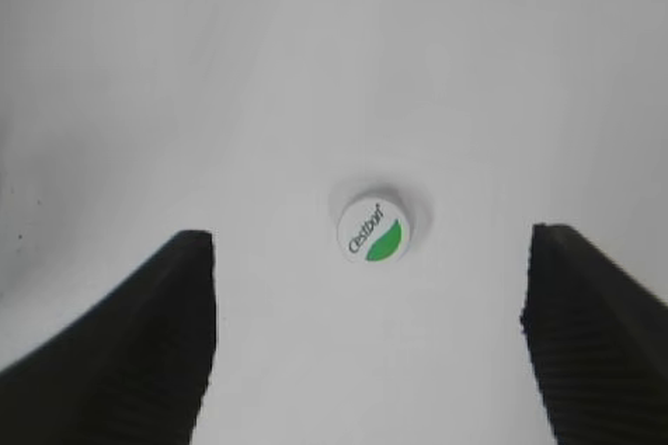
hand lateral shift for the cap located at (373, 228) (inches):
0.1 to the right
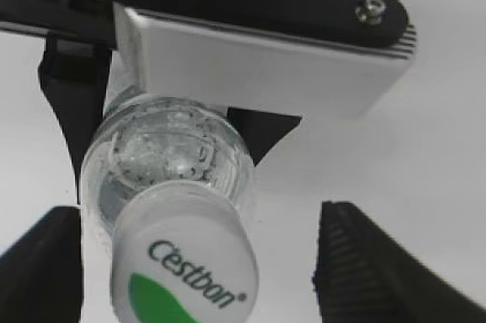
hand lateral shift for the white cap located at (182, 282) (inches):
0.2 to the left
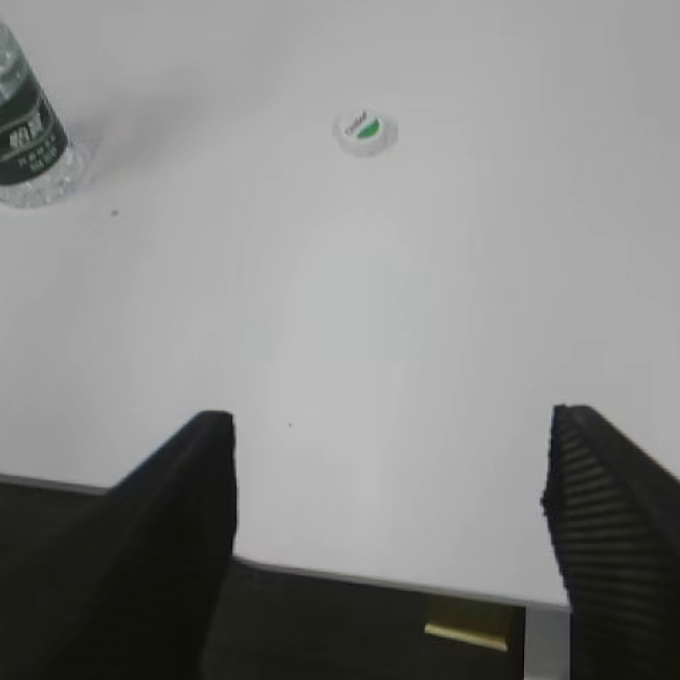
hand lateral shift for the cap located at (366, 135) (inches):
0.4 to the left
